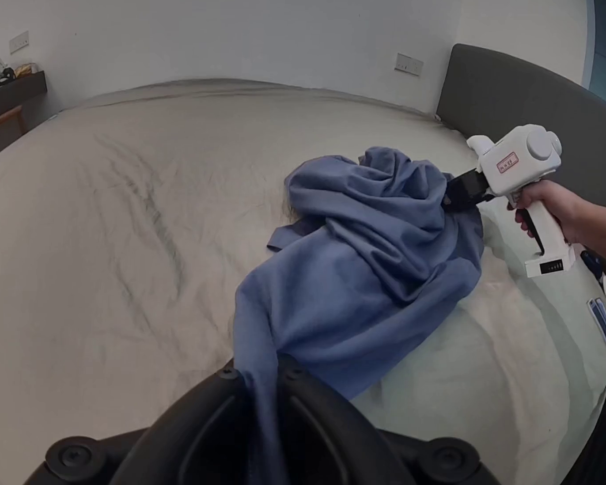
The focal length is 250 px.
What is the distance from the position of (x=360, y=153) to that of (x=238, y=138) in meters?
0.257

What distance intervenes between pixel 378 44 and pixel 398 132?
2.388 feet

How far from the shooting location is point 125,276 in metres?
0.196

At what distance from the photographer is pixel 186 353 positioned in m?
0.163

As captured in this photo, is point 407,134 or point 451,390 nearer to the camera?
point 451,390

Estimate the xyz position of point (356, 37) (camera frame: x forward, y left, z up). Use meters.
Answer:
(0.980, -0.311, 1.021)

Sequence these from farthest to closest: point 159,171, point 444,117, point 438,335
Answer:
point 444,117 > point 159,171 > point 438,335

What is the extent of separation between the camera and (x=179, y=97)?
74.5 centimetres

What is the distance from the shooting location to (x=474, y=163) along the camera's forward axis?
27.99 inches

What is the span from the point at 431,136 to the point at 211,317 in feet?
3.177

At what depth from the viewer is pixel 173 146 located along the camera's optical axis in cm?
41.3

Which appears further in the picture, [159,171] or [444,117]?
[444,117]

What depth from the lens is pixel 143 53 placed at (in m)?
0.810

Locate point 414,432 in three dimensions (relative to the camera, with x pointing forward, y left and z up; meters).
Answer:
(0.148, -0.094, -0.145)

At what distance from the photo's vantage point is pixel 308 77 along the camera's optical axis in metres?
1.098

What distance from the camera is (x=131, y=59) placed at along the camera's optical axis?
80.9 centimetres

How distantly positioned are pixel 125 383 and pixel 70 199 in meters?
0.302
